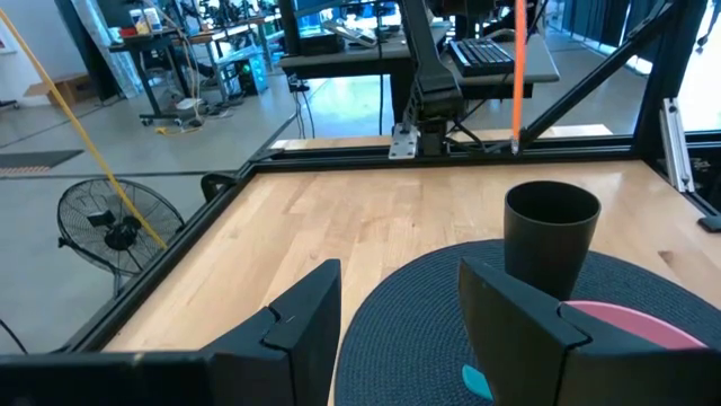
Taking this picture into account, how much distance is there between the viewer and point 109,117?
15.870 feet

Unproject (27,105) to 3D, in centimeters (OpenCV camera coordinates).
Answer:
(-510.6, -153.6, 549.0)

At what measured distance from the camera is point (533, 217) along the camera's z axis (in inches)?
14.18

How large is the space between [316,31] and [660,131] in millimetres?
914

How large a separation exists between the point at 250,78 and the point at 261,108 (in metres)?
0.77

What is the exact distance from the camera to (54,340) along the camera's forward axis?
5.280 ft

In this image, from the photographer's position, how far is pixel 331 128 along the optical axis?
3146mm

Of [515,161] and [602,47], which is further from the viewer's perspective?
[602,47]

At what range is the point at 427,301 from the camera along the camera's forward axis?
410mm

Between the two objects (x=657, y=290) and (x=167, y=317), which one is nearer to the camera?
(x=657, y=290)

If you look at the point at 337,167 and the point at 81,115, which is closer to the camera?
the point at 337,167

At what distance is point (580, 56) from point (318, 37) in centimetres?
434.8

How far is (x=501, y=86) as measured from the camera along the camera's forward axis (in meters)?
0.94

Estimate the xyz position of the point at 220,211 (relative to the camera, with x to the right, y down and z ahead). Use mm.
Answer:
(-251, 8, 639)

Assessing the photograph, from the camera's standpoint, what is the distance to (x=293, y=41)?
1.08 meters

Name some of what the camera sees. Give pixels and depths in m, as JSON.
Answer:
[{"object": "cup", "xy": [550, 230], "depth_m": 0.292}]

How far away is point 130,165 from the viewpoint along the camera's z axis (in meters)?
3.31

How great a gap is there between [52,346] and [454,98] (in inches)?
76.71
